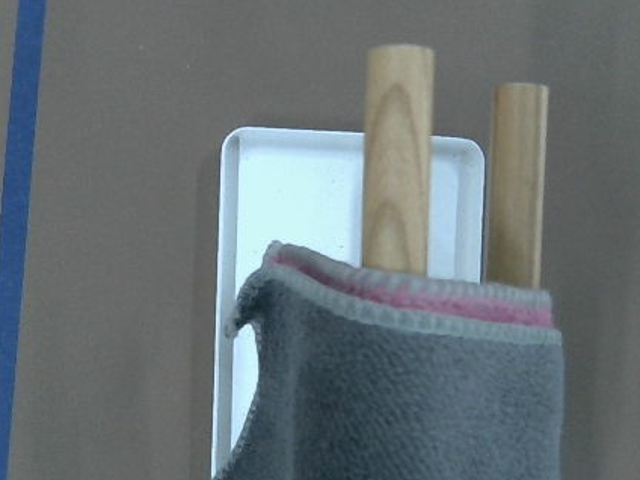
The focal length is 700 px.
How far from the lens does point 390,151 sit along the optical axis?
0.149 meters

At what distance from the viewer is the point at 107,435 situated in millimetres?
269

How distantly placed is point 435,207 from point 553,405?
13.9 cm

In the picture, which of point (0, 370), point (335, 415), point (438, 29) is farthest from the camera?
point (438, 29)

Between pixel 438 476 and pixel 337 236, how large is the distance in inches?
5.81

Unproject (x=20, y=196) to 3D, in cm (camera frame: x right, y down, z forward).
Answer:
(-11.3, -1.6, 26.3)

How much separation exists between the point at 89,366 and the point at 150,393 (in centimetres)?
2.5

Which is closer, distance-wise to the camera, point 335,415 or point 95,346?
point 335,415

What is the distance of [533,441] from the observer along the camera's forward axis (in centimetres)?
15.5

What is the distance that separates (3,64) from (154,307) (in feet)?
0.353

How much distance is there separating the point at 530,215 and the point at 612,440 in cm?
16.5

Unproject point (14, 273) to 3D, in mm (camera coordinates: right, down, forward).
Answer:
(-115, 13, 263)

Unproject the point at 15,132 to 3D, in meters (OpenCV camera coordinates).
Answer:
(-0.115, -0.041, 0.263)

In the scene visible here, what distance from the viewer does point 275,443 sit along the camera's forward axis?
16.3cm

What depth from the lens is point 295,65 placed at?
28.0 centimetres

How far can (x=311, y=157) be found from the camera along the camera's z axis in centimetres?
28.0

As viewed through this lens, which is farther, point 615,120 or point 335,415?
point 615,120

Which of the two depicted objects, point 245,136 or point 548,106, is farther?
point 548,106

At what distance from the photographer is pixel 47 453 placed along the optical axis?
0.265 metres

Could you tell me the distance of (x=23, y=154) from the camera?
0.863 ft

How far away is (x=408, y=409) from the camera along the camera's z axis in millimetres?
144

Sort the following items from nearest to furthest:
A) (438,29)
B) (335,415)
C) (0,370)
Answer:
(335,415), (0,370), (438,29)

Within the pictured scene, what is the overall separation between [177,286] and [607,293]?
0.593 ft
